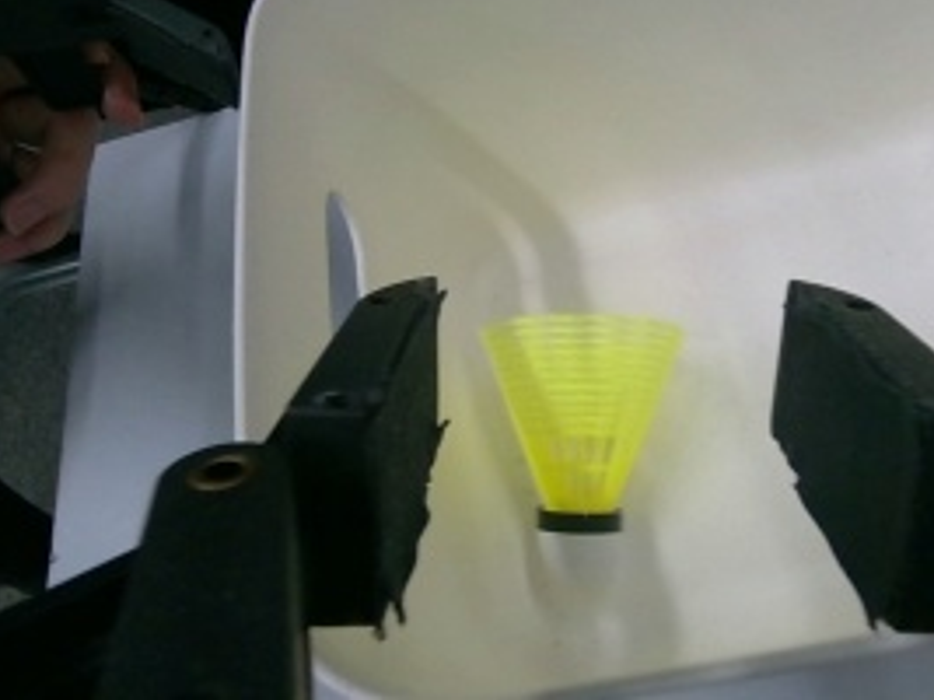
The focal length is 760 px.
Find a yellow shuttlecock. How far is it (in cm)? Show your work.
Pixel: (582, 365)
Endpoints: (582, 316), (582, 530)
Size in pixels = 530 − 316 = 214 px
True size ≈ 6.3 cm
Depth = focal length × true size / size in pixels = 760 × 6.3 / 214 = 22.4 cm
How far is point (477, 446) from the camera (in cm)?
25.9
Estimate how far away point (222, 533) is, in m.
0.061
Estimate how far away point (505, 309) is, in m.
0.293
